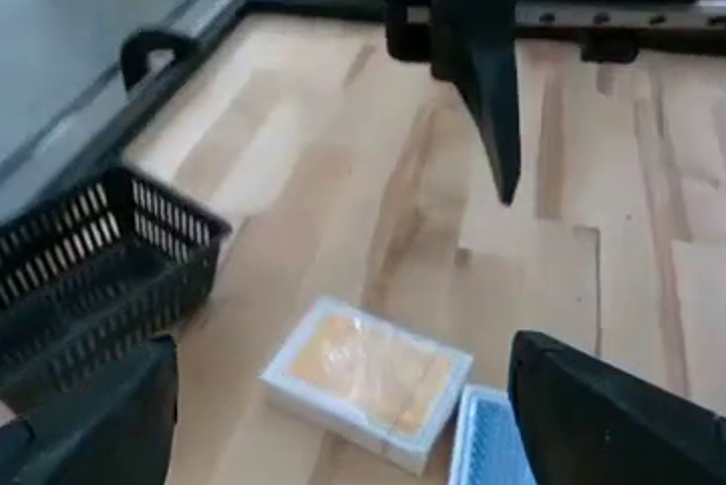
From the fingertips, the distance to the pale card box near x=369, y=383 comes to 22.5 centimeters.
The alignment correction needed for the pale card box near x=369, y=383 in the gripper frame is 2.9 centimeters right and 12.1 centimeters down.
